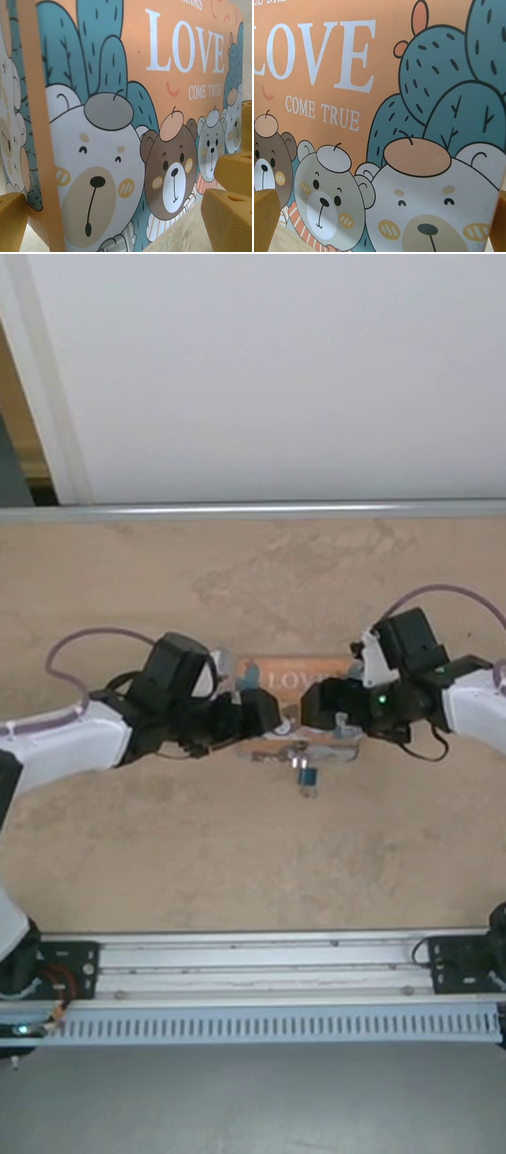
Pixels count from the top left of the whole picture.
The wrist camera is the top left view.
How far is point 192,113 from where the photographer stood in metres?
0.114

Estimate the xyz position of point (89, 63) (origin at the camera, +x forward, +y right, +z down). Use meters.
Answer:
(0.065, -0.012, -0.020)

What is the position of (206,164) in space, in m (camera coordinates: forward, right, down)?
(0.133, 0.051, 0.024)

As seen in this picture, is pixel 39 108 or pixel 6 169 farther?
pixel 6 169

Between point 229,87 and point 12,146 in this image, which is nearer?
point 12,146

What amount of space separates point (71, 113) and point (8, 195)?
1.98 inches

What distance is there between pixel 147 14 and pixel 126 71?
0.082ft

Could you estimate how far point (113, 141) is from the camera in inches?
2.99

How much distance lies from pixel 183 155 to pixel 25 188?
0.080m

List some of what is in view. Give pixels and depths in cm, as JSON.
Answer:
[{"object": "box", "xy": [119, 116], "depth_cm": 7.6}]

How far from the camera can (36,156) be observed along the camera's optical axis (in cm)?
6.9

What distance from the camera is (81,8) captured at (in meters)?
0.061

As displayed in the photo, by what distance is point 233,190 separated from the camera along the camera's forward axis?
110 mm

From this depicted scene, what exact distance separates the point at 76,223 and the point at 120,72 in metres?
0.055

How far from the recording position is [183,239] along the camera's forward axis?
28.2 cm

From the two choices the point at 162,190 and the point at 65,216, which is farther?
the point at 162,190

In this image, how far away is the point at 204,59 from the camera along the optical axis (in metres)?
0.116

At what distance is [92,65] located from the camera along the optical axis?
66 millimetres
